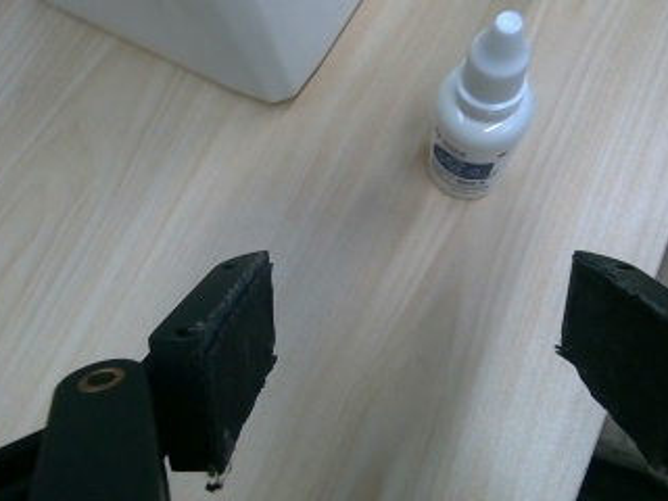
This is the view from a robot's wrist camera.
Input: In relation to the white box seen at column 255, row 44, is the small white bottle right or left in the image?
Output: right
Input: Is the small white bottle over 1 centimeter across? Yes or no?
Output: yes
